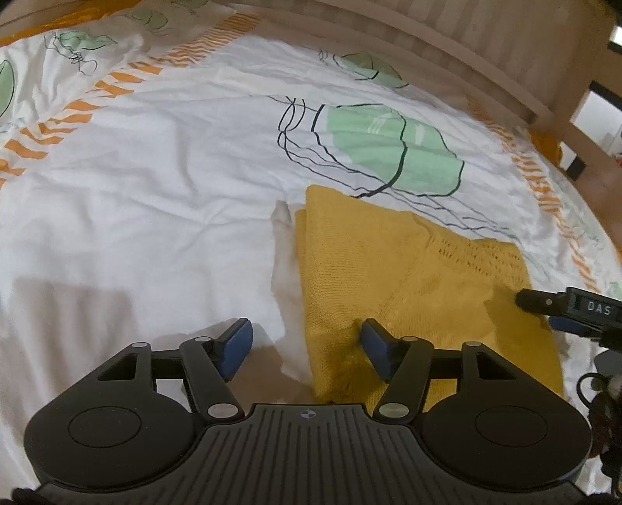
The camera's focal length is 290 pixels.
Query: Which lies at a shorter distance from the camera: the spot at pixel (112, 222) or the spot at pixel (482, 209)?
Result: The spot at pixel (112, 222), by the look of it.
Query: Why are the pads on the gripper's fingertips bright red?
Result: The pads on the gripper's fingertips are actually blue, not red.
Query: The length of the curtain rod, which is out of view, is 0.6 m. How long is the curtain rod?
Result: The curtain rod is 0.6 m long.
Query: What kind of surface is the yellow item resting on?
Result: A bed with a printed white sheet
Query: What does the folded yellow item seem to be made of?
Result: Knitted fabric
